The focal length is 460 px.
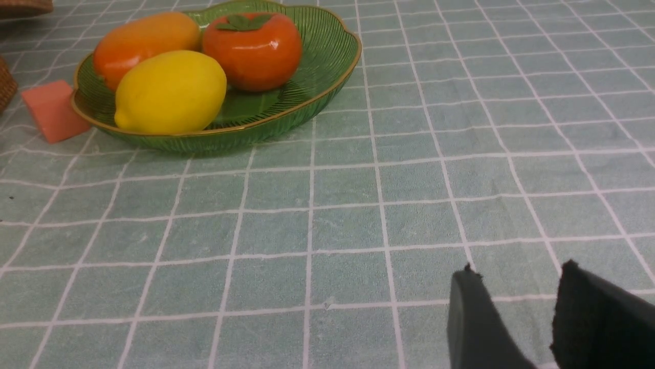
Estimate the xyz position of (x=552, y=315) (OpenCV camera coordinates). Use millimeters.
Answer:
(112, 64, 243)

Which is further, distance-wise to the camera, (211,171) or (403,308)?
(211,171)

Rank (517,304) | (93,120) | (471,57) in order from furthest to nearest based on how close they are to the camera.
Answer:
1. (471,57)
2. (93,120)
3. (517,304)

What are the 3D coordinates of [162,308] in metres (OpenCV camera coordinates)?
(-0.099, 0.066, 0.264)

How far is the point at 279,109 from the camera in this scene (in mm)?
409

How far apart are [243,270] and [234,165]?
105 mm

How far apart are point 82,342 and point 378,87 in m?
0.306

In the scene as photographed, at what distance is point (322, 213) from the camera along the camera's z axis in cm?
31.1

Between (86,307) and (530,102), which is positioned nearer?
(86,307)

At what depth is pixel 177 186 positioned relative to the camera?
342 mm

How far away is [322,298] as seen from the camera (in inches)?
10.28

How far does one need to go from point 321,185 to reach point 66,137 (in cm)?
23.5

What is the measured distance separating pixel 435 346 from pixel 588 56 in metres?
0.345

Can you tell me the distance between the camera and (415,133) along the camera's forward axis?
370 millimetres

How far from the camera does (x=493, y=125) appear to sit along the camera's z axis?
1.216 ft

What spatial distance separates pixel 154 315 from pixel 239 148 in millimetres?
153

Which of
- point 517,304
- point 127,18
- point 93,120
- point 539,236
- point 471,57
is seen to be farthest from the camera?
point 127,18

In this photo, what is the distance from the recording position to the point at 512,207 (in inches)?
11.89

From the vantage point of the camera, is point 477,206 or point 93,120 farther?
point 93,120

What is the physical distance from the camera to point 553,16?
0.510 m

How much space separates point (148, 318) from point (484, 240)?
0.659 ft

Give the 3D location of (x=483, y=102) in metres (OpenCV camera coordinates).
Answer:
(0.124, -0.077, 0.395)

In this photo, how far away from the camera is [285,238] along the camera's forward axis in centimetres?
29.7
